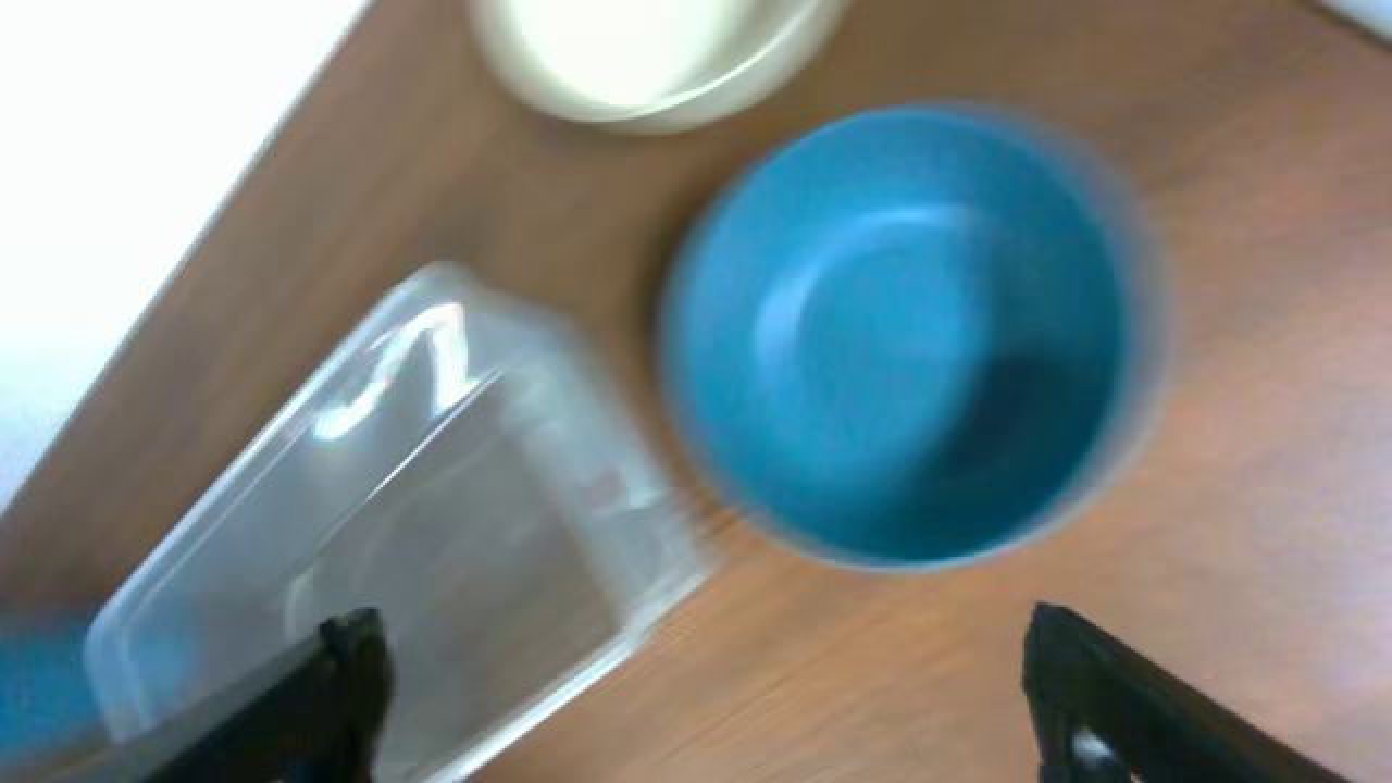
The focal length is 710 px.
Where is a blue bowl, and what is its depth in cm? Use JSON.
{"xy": [905, 355], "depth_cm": 31.5}
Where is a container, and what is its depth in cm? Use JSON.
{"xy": [446, 496], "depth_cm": 42.4}
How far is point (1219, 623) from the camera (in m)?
0.267
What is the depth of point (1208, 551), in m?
0.269
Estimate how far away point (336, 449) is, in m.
0.381
